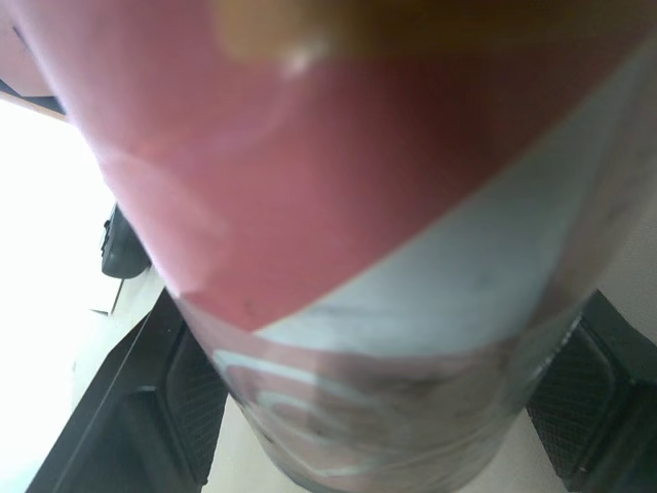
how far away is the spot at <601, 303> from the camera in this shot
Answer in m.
0.066 m
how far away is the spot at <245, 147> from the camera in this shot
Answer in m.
0.043 m
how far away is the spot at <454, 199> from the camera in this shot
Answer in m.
0.044 m
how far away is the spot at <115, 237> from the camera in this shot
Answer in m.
0.342 m
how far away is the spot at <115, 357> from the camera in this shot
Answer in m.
0.061 m
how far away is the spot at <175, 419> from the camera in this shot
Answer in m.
0.060 m
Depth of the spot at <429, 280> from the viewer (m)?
0.049 m
